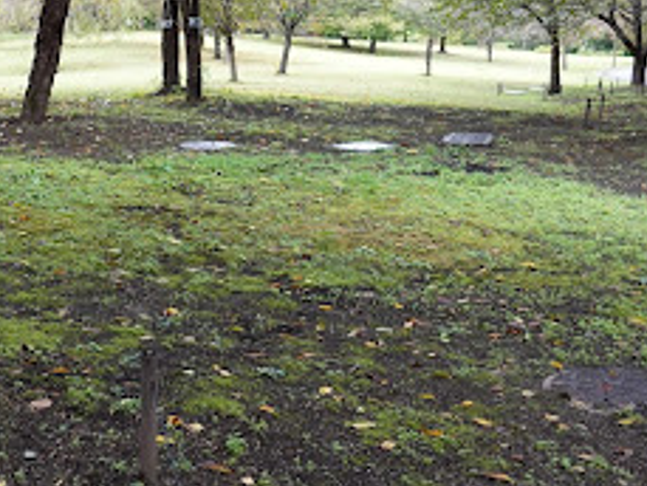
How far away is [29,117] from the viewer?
49.3ft

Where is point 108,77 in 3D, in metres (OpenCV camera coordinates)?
(-8.60, -6.60, 35.97)

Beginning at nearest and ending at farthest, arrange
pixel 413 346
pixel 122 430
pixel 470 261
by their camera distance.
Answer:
pixel 122 430
pixel 413 346
pixel 470 261

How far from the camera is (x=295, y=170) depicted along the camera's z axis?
12235mm

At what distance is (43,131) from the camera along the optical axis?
47.2 ft

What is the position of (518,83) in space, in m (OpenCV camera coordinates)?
(8.96, -7.51, 43.96)

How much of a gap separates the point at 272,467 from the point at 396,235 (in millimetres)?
4756

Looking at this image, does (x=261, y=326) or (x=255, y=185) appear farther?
(x=255, y=185)

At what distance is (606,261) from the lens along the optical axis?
843cm

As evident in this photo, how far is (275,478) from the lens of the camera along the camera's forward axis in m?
4.21

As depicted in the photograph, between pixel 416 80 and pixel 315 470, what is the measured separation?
37.9 metres

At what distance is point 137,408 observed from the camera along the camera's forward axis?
4.63 metres

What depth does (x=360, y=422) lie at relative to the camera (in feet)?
16.0

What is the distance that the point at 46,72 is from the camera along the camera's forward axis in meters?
14.7

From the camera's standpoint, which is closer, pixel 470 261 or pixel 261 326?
pixel 261 326

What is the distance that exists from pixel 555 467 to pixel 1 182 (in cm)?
710

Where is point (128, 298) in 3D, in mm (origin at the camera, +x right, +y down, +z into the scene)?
(-1357, 376, 6324)

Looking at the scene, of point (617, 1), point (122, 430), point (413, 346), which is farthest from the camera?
point (617, 1)

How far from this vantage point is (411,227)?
30.3 ft

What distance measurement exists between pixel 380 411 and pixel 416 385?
47 cm

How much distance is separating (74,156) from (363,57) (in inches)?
1849

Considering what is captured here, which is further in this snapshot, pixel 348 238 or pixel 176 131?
pixel 176 131

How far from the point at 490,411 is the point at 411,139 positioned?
1197 centimetres
